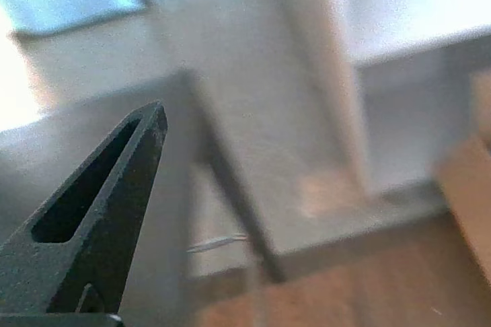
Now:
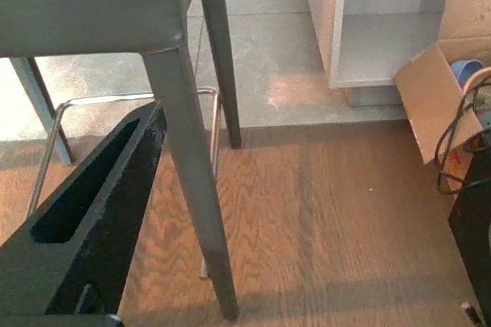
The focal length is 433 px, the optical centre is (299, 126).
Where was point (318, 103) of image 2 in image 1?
[357, 205]
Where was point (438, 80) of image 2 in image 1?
[488, 185]
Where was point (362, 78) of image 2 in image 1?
[399, 181]
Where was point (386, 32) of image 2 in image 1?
[412, 111]
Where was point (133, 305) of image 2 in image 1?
out of view
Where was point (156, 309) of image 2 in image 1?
out of view
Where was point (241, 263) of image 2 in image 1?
out of view
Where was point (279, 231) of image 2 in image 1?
out of view
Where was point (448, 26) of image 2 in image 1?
[484, 115]
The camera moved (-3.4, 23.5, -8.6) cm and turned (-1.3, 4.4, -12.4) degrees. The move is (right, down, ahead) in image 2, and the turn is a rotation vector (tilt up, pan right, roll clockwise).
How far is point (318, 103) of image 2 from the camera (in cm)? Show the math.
Same point in image 1: (357, 205)
Lens distortion: small
Without the rotation = (357, 205) rotated by (1.3, -4.4, 12.4) degrees = (306, 201)
Disparity in y = 201 - 103 = 98 px
Pixels from centre = 201 - 126 = 75 px
Depth = (focal length * move down - pixels from centre * move ahead) / disparity = (433 * 23.5 - 75 * (-8.6)) / 98 = (10175.5 - (-645)) / 98 = 10820.5 / 98 = 110.4 cm
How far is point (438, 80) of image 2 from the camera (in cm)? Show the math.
Same point in image 1: (488, 185)
Lens distortion: small
Without the rotation = (488, 185) rotated by (1.3, -4.4, 12.4) degrees = (434, 208)
Disparity in y = 208 - 80 = 128 px
Pixels from centre = 208 - 126 = 82 px
Depth = (focal length * move down - pixels from centre * move ahead) / disparity = (433 * 23.5 - 82 * (-8.6)) / 128 = (10175.5 - (-705.2)) / 128 = 10880.7 / 128 = 85.0 cm
